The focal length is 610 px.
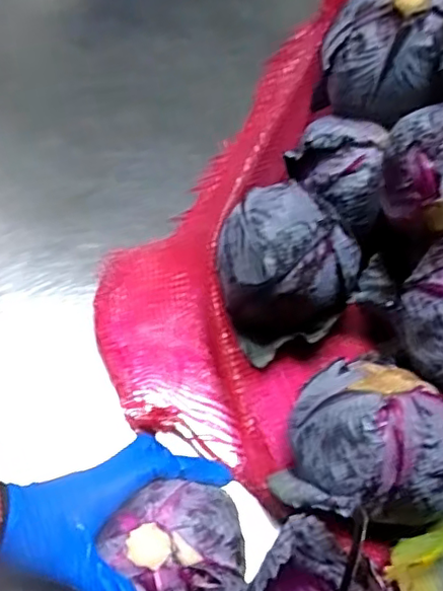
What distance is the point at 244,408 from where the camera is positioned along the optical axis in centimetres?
50.0

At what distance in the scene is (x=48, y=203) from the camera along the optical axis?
0.659 meters

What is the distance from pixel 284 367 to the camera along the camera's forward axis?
0.564 meters

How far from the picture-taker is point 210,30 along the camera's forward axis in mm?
854

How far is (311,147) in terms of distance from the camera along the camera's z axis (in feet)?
1.867

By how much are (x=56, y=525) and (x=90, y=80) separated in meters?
0.587

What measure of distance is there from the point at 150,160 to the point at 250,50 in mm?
231

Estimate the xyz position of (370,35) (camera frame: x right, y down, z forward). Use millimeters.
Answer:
(126, -217, 539)

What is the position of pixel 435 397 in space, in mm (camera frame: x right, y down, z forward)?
(153, 74, 432)

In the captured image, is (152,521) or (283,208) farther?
(283,208)

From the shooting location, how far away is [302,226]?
0.497 metres

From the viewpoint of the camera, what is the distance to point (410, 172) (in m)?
0.476

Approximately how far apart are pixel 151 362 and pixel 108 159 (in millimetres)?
270

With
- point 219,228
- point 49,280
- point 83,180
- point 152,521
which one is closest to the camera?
point 152,521

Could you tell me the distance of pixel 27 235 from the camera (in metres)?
0.634

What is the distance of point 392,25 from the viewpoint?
52.5 cm

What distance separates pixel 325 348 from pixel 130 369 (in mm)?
190

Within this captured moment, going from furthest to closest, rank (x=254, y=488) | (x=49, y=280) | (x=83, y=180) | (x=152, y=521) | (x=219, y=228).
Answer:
(x=83, y=180), (x=49, y=280), (x=219, y=228), (x=254, y=488), (x=152, y=521)

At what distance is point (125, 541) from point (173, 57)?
2.142 feet

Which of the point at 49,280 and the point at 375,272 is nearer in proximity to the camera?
the point at 375,272

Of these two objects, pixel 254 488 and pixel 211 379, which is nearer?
pixel 254 488

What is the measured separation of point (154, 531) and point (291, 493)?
127 mm

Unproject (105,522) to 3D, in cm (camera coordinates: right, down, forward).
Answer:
(-7.6, 14.9, 38.6)
